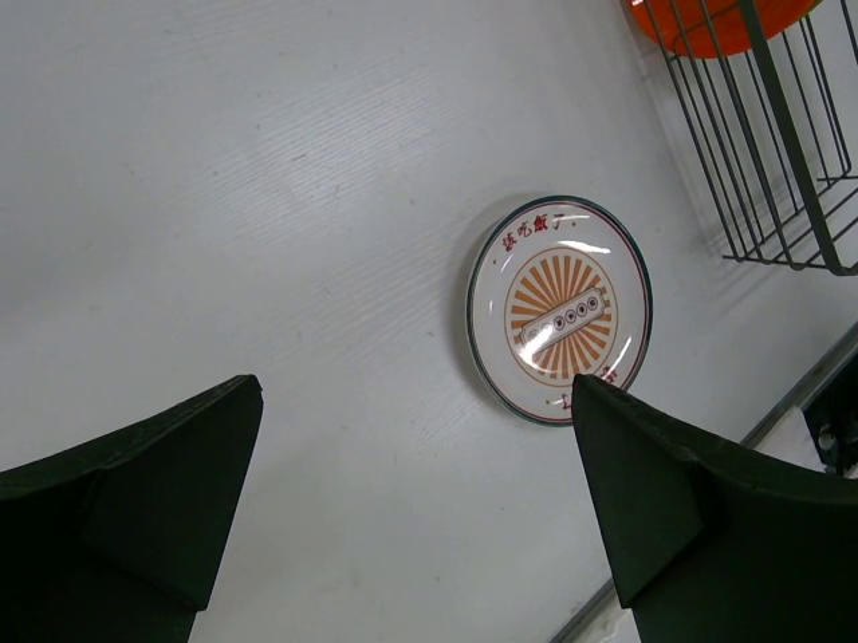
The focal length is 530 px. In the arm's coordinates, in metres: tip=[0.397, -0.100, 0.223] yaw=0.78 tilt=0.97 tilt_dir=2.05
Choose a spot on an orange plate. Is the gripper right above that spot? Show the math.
Orange plate: at (731, 40)
Spot straight below the gripper: (297, 360)
Offset right in the picture ~ 0.318 m
Offset up in the picture ~ 0.242 m
Picture right, in the arm's axes = (cos(yaw), sin(yaw)) = (cos(0.78), sin(0.78)) = (0.711, 0.703)
Picture up, in the arm's axes = (-sin(yaw), cos(yaw)) = (-0.703, 0.711)
Move = offset right * picture right + offset up * picture up = 0.318 * (0.711, 0.703) + 0.242 * (-0.703, 0.711) = (0.056, 0.396) m
Target = tip + move = (0.397, -0.100) + (0.056, 0.396) = (0.453, 0.296) m
Distance to move = sqrt(0.056**2 + 0.396**2) = 0.400 m
Lined up (within 0.02 m)? 0.400 >= 0.02, so no
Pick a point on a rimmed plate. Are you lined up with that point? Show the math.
Rimmed plate: at (558, 288)
Spot straight below the gripper: (297, 360)
Offset right in the picture ~ 0.203 m
Offset up in the picture ~ 0.053 m
Picture right, in the arm's axes = (cos(yaw), sin(yaw)) = (cos(0.78), sin(0.78)) = (0.711, 0.703)
Picture up, in the arm's axes = (-sin(yaw), cos(yaw)) = (-0.703, 0.711)
Move = offset right * picture right + offset up * picture up = 0.203 * (0.711, 0.703) + 0.053 * (-0.703, 0.711) = (0.107, 0.180) m
Target = tip + move = (0.397, -0.100) + (0.107, 0.180) = (0.504, 0.080) m
Distance to move = sqrt(0.107**2 + 0.180**2) = 0.209 m
Lined up (within 0.02 m)? 0.209 >= 0.02, so no
